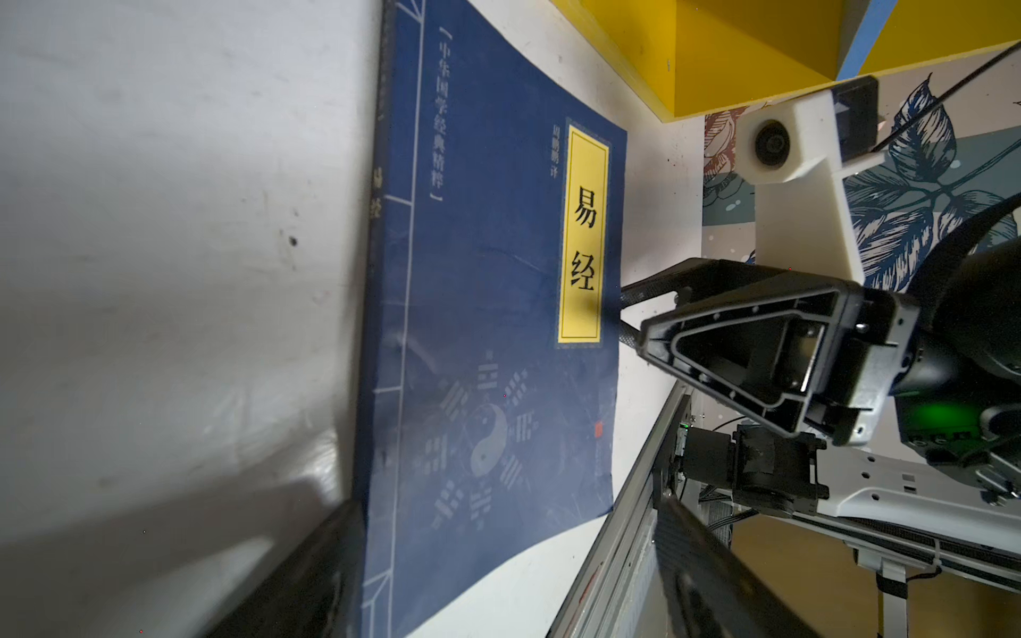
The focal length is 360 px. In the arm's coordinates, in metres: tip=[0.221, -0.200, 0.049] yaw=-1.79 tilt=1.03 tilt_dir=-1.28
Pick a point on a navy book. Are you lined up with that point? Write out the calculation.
Navy book: pixel (487, 393)
Where the gripper would land, going straight down: (422, 483)
Error right in the image ~ 0.027 m
Error up in the image ~ 0.022 m
Image right, in the arm's axes = (cos(yaw), sin(yaw)) = (cos(-1.79), sin(-1.79)) = (-0.217, -0.976)
Image up, in the arm's axes = (-sin(yaw), cos(yaw)) = (0.976, -0.217)
Move = error right * image right + error up * image up = 0.027 * (-0.217, -0.976) + 0.022 * (0.976, -0.217) = (0.016, -0.031) m
Target = tip + move = (0.221, -0.200) + (0.016, -0.031) = (0.237, -0.231) m
Length of the move = sqrt(0.016**2 + (-0.031)**2) = 0.035 m
Lined up (within 0.02 m)? 0.035 >= 0.02, so no
